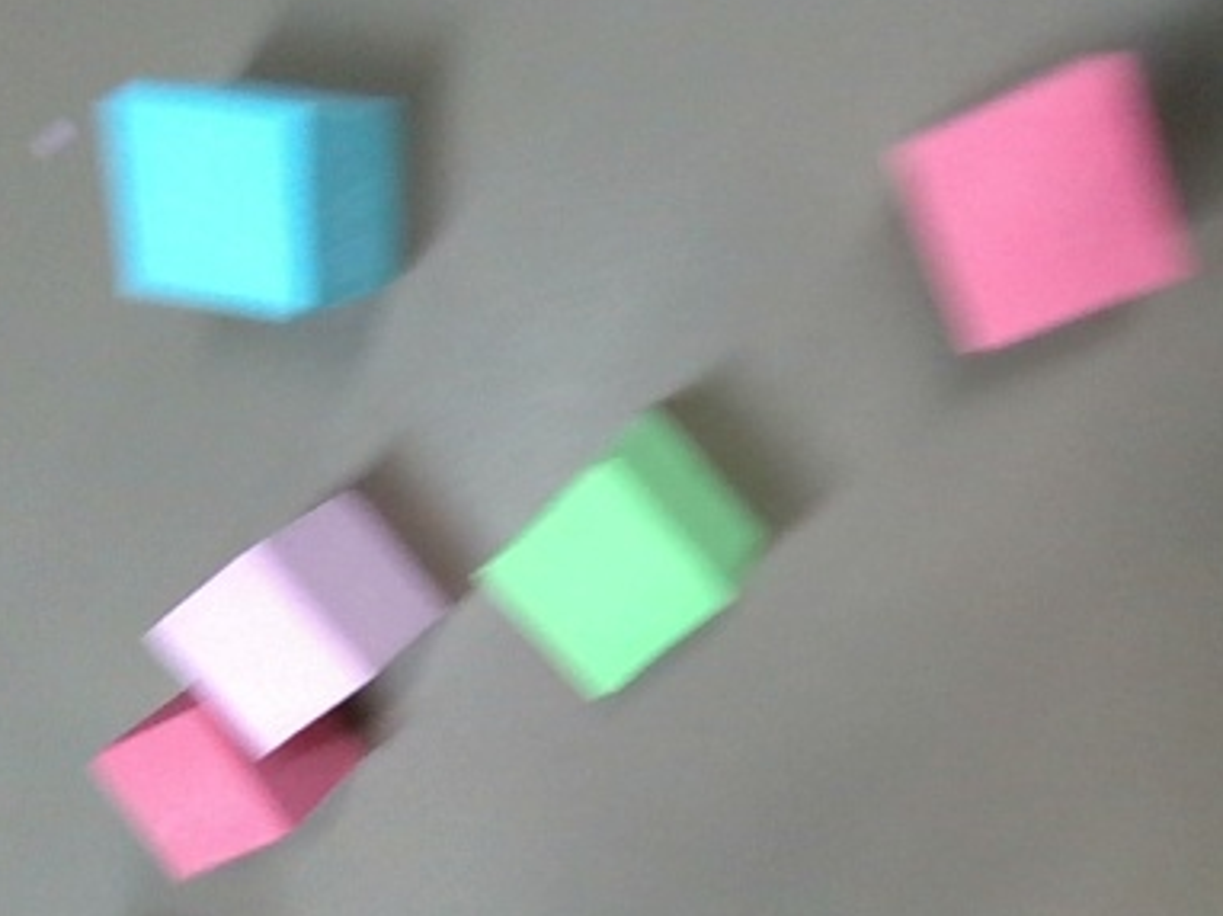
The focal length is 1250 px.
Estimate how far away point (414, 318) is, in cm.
43.7
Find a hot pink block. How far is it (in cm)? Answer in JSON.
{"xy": [1045, 212], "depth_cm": 33.0}
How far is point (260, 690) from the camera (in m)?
0.437
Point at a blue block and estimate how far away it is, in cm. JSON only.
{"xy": [254, 196], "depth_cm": 36.3}
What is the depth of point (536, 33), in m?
0.390
